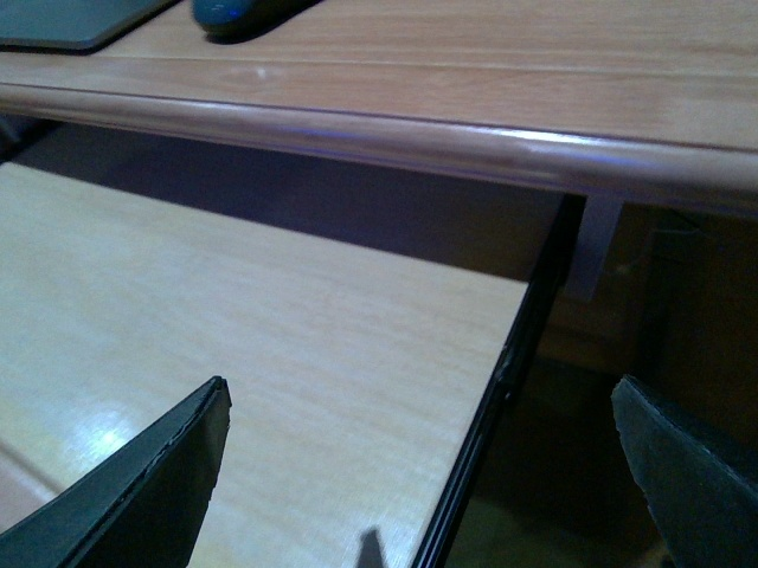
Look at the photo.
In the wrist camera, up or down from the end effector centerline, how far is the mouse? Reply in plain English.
It's 6.9 cm up.
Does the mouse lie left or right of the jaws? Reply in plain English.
That's left.
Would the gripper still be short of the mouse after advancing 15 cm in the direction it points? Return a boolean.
True
